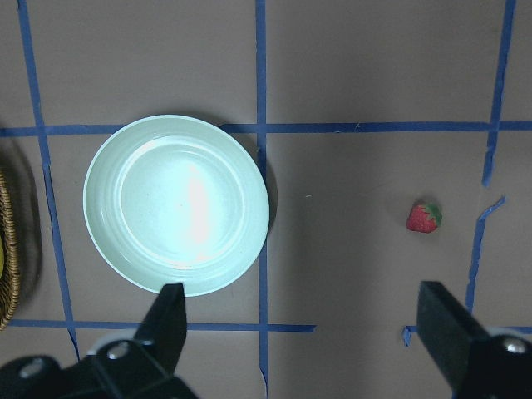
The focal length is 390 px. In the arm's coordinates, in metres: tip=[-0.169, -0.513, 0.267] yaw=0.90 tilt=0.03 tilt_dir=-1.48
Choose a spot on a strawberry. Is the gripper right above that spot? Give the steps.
Strawberry: at (426, 215)
Going straight down, the gripper lands at: (294, 178)
Offset right in the picture: about 0.132 m
Offset up in the picture: about -0.034 m
Picture right, in the arm's axes = (cos(yaw), sin(yaw)) = (cos(0.90), sin(0.90)) = (0.622, 0.783)
Picture up, in the arm's axes = (-sin(yaw), cos(yaw)) = (-0.783, 0.622)
Move = offset right * picture right + offset up * picture up = 0.132 * (0.622, 0.783) + (-0.034) * (-0.783, 0.622) = (0.109, 0.082) m
Target = tip + move = (-0.169, -0.513) + (0.109, 0.082) = (-0.060, -0.431) m
Distance to move = sqrt(0.109^2 + 0.082^2) = 0.136 m
Lined up (within 0.02 m)? 0.136 >= 0.02, so no
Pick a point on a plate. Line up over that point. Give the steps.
Plate: at (176, 209)
Going straight down, the gripper lands at: (294, 178)
Offset right in the picture: about -0.129 m
Offset up in the picture: about -0.034 m
Picture right, in the arm's axes = (cos(yaw), sin(yaw)) = (cos(0.90), sin(0.90)) = (0.622, 0.783)
Picture up, in the arm's axes = (-sin(yaw), cos(yaw)) = (-0.783, 0.622)
Move = offset right * picture right + offset up * picture up = -0.129 * (0.622, 0.783) + (-0.034) * (-0.783, 0.622) = (-0.054, -0.122) m
Target = tip + move = (-0.169, -0.513) + (-0.054, -0.122) = (-0.223, -0.635) m
Distance to move = sqrt((-0.054)^2 + (-0.122)^2) = 0.133 m
Lined up before the move (within 0.02 m)? 0.133 >= 0.02, so no
